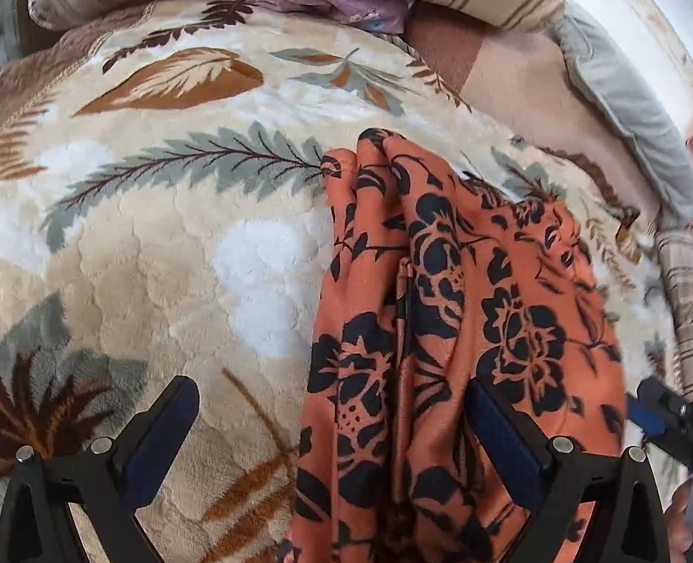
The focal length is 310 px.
greater camera distance (the point at x=478, y=272, the point at x=253, y=87)	The point at x=253, y=87
the point at x=172, y=172 camera distance	162 millimetres
distance from camera to the point at x=306, y=153	207 millimetres
the point at x=189, y=324 range from camera	127 millimetres
camera-to-point at x=164, y=49 distance	223 millimetres
camera-to-point at x=204, y=163 distance	173 millimetres
real distance the point at x=189, y=324 to the point at x=478, y=272	134 millimetres
